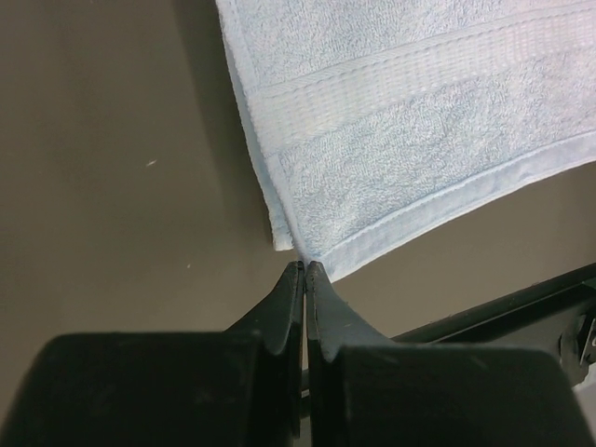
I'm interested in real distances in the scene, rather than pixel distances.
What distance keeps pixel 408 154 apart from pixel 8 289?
190 mm

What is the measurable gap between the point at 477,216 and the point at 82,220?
0.731ft

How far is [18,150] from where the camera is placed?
0.431ft

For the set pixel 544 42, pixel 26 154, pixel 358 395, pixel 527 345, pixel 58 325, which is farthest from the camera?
pixel 527 345

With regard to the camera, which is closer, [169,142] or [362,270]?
[169,142]

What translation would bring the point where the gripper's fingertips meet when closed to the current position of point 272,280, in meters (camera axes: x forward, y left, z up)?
(0.046, 0.017, -0.011)

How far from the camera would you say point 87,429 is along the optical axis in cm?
2.9

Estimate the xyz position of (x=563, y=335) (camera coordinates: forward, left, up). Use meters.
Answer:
(0.341, -0.248, -0.106)

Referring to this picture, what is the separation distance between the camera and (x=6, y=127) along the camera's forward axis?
0.419 ft

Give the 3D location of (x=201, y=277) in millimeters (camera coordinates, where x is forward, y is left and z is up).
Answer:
(178, 50, -26)

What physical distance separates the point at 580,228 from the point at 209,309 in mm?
293

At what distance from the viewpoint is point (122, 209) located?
152 mm

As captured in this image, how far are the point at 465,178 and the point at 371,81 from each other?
0.269 ft

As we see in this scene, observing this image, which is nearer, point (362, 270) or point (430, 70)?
point (430, 70)

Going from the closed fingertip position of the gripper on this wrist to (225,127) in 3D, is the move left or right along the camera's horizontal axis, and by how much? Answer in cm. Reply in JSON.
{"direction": "left", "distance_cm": 3.4}

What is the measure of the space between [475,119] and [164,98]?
15.6 cm

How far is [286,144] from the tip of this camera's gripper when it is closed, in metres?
0.057

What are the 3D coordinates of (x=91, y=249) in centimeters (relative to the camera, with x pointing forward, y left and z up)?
(15.4, 9.0, -1.1)

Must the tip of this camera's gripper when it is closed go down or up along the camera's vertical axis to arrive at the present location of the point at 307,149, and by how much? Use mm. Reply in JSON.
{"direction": "up", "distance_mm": 53}

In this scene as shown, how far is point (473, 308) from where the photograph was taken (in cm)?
27.7

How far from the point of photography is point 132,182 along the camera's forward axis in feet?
0.492

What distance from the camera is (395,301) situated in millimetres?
237

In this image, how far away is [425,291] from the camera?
0.804 feet

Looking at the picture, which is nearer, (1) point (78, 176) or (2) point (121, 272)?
(1) point (78, 176)

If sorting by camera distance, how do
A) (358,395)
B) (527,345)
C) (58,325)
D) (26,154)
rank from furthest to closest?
(527,345)
(58,325)
(26,154)
(358,395)

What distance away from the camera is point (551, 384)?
3.1 cm

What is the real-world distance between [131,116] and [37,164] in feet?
0.127
